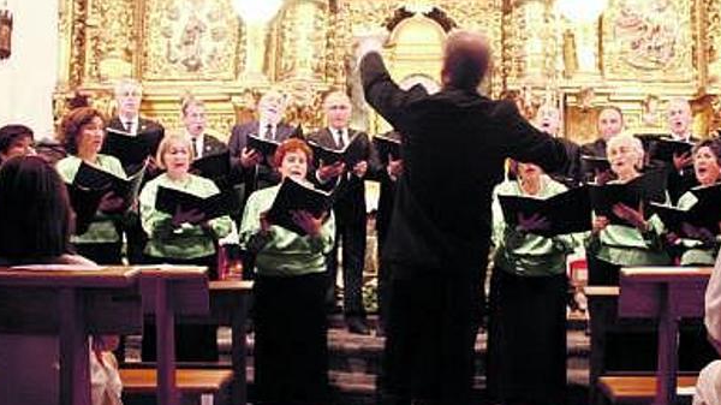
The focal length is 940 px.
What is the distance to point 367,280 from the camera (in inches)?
329

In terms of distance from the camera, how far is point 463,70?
11.3 ft

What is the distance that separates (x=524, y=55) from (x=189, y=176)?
222 inches

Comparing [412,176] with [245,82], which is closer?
[412,176]

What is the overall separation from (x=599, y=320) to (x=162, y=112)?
729 cm

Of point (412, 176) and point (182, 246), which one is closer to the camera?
point (412, 176)

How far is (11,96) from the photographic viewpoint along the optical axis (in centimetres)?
943

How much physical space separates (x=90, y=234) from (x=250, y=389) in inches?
56.3

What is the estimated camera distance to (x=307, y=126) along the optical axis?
9.88m

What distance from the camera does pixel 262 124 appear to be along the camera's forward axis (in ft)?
23.9

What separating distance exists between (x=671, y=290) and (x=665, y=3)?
784 centimetres

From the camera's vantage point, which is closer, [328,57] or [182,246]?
[182,246]

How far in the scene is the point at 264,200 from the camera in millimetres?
5432

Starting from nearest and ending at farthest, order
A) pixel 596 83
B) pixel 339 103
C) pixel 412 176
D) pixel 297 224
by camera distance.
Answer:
1. pixel 412 176
2. pixel 297 224
3. pixel 339 103
4. pixel 596 83

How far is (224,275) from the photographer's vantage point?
25.5 ft

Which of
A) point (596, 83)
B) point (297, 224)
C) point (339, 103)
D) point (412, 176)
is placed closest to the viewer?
point (412, 176)

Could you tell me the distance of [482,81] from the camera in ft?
11.6

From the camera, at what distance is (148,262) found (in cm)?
532

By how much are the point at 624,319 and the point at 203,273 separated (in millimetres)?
1923

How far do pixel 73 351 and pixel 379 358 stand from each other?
3702 mm

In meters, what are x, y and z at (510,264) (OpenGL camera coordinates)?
(0.87, -0.36, -5.41)

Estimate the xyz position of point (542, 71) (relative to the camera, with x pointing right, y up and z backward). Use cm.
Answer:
(194, 140, -997)

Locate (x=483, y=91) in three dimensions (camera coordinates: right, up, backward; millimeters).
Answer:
(1245, 1117, -9476)
